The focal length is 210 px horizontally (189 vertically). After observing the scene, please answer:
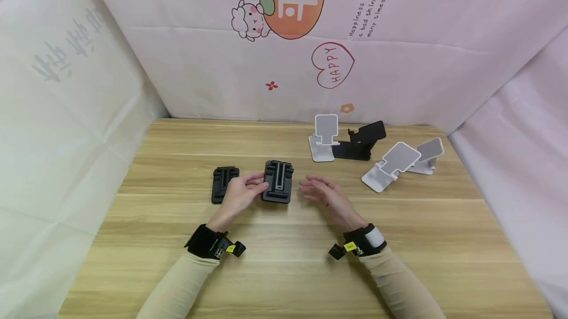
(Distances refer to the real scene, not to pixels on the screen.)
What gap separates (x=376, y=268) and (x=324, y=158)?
342 millimetres

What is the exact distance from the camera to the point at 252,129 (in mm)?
715

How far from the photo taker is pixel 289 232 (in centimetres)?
51.3

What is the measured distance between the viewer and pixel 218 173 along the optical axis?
58.2 centimetres

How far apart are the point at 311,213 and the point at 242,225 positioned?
0.577 feet

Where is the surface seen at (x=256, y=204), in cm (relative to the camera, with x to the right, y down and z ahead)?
(-6.0, 13.5, 56.6)

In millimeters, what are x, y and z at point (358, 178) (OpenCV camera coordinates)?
(232, 62, 615)

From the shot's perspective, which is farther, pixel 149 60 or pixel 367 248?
pixel 149 60

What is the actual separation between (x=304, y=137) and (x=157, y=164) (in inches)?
17.95

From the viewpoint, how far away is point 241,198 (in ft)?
1.415

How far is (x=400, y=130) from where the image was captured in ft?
2.463

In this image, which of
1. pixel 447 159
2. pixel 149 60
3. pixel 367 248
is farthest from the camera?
pixel 447 159

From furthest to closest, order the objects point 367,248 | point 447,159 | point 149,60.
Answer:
point 447,159, point 149,60, point 367,248

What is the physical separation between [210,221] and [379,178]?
0.475 m

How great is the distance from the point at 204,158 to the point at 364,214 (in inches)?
18.82

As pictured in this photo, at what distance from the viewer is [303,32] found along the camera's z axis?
19.08 inches

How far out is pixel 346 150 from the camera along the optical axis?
0.641 metres

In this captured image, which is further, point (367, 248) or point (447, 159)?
point (447, 159)

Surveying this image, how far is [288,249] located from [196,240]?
211 mm

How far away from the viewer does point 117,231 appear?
19.80 inches

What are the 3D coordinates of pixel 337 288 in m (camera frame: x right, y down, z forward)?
(0.124, 0.302, 0.443)

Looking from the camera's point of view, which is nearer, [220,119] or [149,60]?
[149,60]

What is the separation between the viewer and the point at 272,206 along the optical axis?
1.847ft
